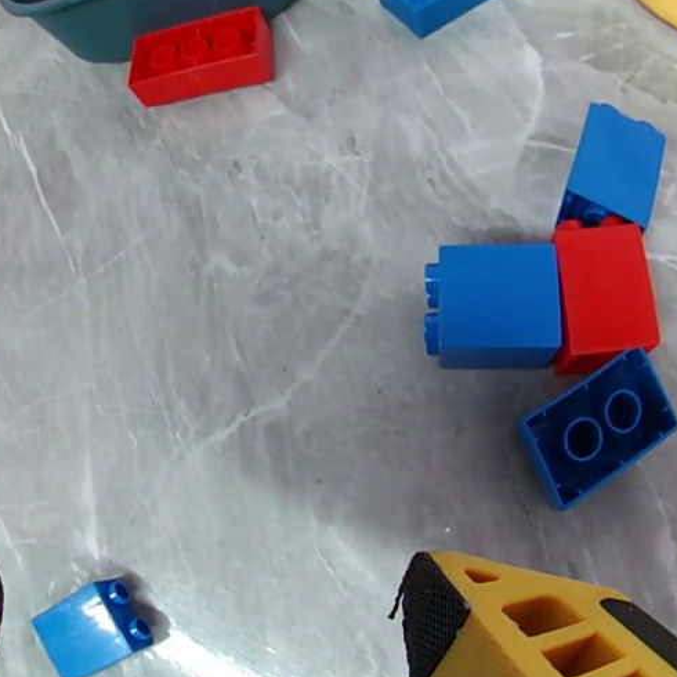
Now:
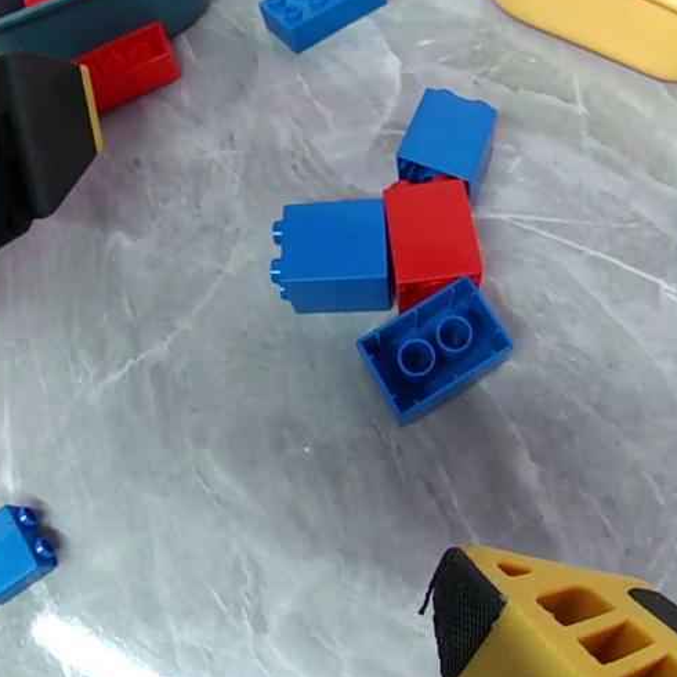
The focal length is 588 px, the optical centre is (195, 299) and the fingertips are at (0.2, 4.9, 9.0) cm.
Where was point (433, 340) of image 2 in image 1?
[601, 418]
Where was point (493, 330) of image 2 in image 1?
[662, 408]
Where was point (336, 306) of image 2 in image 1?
[489, 364]
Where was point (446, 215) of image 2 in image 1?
[623, 270]
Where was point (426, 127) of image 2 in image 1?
[595, 154]
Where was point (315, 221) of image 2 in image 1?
[477, 269]
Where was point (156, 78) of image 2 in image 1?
[257, 73]
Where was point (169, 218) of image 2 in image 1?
[282, 240]
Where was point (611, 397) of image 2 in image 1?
out of view
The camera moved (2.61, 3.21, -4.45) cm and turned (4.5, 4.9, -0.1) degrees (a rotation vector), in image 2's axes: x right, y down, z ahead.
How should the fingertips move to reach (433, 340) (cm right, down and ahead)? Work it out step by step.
Match in image 1: (601, 418)
Lens distortion: too large to triangulate
Depth ≈ 19.5 cm
Right of the camera ≈ 8.4 cm
Down from the camera ≈ 1.5 cm
From the fingertips = (right, down, depth) − fingertips = (8.4, 1.5, 19.5) − (0.2, 4.9, 9.0) = (8.2, -3.4, 10.5) cm
Is that point where the fingertips would close? no
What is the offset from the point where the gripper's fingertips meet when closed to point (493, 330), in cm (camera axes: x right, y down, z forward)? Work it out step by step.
Match in image 1: (662, 408)
Lens distortion: too large to triangulate
Depth ≈ 18.1 cm
Right of the camera ≈ 10.2 cm
Down from the camera ≈ 1.1 cm
From the fingertips = (right, down, depth) − fingertips = (10.2, 1.1, 18.1) − (0.2, 4.9, 9.0) = (10.0, -3.8, 9.1) cm
Is that point where the fingertips would close? no
